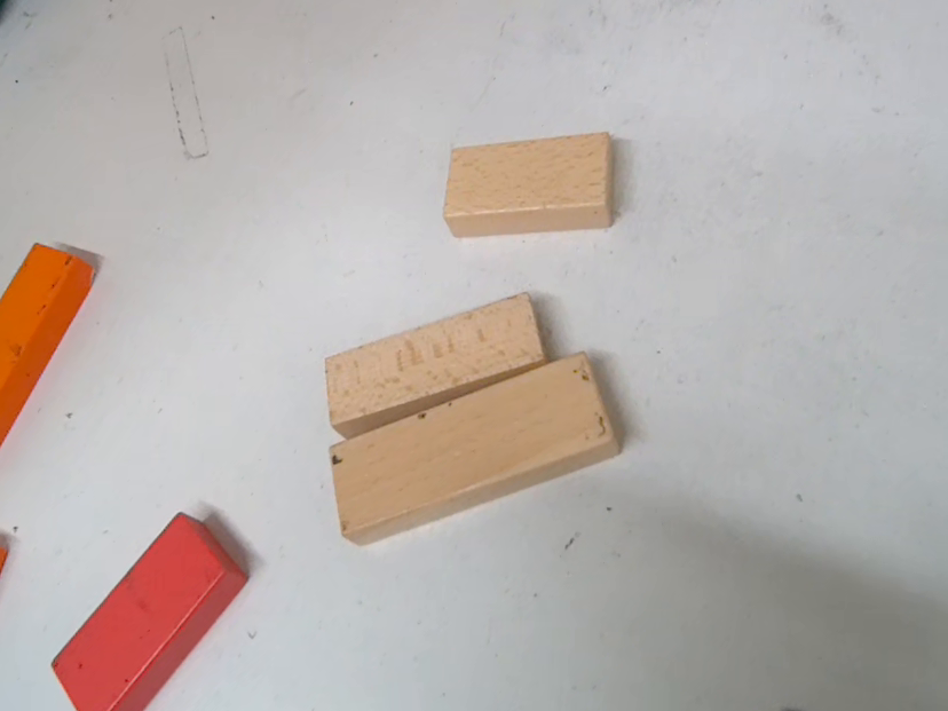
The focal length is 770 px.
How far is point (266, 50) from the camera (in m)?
0.382
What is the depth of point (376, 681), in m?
0.236
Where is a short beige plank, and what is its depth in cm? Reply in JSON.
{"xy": [389, 379], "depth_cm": 26.4}
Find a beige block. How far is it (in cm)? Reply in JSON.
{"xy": [519, 432], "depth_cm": 24.1}
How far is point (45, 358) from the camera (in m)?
0.336
